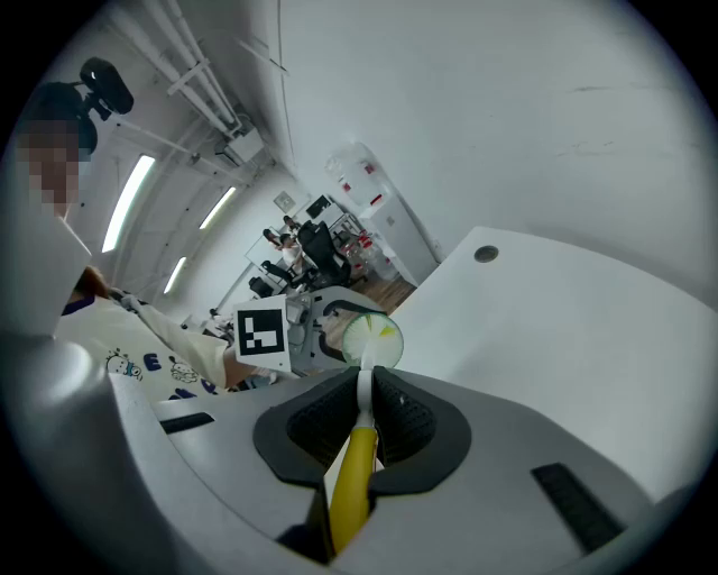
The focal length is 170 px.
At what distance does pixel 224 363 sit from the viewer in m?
0.274

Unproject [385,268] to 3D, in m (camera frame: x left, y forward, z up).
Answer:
(-0.215, 1.886, 0.189)

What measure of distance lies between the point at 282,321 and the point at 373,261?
1.724m

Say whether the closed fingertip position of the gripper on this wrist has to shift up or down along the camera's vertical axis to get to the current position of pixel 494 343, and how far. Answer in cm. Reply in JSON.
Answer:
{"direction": "down", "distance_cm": 5.6}

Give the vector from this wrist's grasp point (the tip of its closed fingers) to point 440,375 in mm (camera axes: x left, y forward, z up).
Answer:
(-155, 195, -126)

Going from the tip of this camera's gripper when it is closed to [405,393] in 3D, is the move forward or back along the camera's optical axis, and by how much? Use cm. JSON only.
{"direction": "back", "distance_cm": 3.4}

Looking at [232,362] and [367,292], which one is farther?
[367,292]

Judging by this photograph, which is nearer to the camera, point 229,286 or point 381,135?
point 381,135

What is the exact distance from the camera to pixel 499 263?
14.34 inches

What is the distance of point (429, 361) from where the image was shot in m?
0.338

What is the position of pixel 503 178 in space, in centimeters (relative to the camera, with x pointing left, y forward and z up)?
(-49.0, 44.8, 38.6)

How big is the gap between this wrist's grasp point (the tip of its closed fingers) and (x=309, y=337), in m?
0.132

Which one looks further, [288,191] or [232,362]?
[288,191]

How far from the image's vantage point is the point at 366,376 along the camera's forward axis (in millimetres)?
96

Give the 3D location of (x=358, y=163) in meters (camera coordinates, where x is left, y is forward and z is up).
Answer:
(0.053, 1.020, 0.840)

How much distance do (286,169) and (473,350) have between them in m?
5.436

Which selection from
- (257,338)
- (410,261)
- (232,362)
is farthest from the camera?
(410,261)

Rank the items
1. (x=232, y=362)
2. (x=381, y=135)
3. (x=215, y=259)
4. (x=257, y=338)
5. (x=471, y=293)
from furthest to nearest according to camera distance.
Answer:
(x=215, y=259) > (x=381, y=135) > (x=471, y=293) > (x=232, y=362) > (x=257, y=338)

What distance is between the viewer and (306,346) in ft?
0.702

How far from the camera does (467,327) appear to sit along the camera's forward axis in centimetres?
33.0

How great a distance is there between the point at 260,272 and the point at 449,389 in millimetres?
5400

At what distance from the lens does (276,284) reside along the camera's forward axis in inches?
175.96

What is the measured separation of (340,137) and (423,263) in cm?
121.3

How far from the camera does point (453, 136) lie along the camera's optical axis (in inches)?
18.64

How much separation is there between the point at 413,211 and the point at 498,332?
1107 mm

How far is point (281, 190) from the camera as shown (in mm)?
4064

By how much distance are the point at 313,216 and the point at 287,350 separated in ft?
9.841
